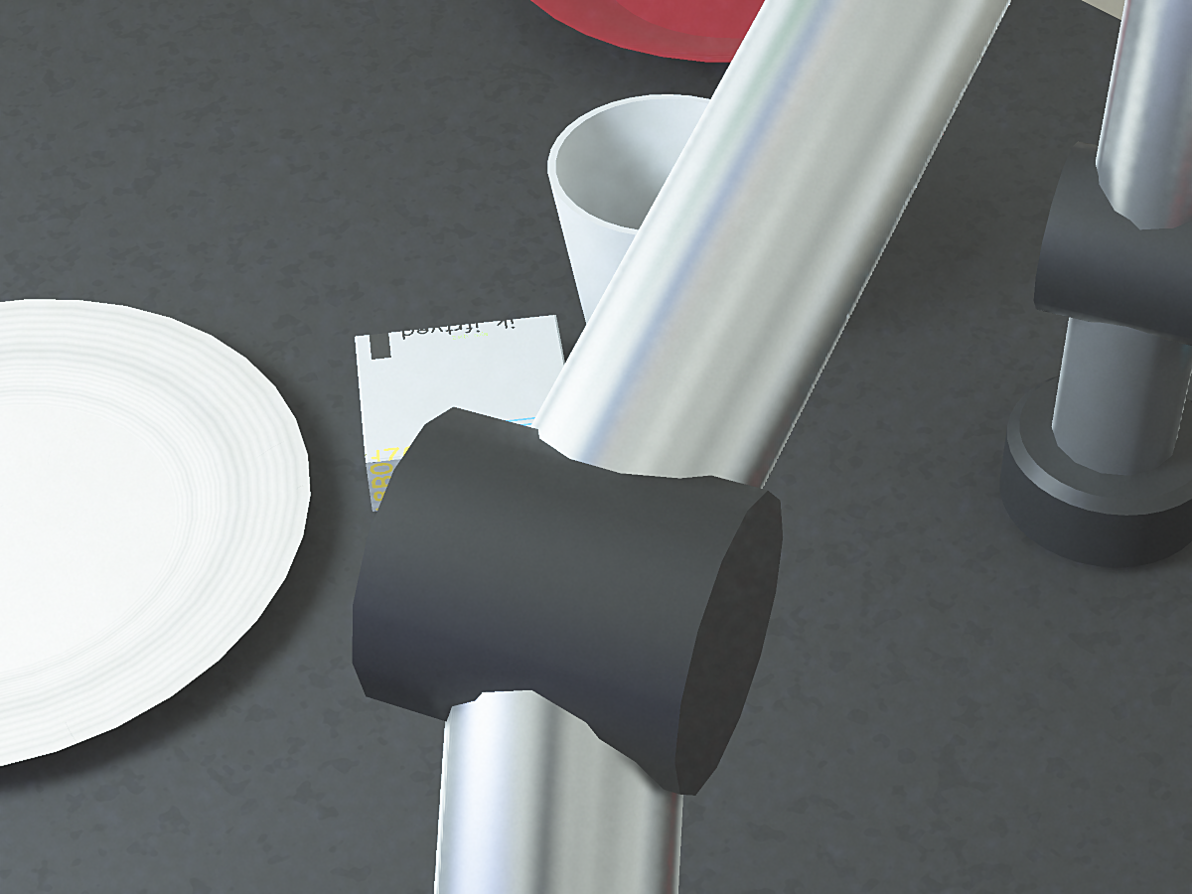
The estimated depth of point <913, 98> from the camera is 435 mm.
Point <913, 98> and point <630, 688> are 132 mm apart.
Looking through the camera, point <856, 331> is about 908 mm away.
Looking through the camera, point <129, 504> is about 842 mm away.
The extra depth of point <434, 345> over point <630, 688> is 481 mm.
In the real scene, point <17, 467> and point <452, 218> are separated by 221 mm, point to point.
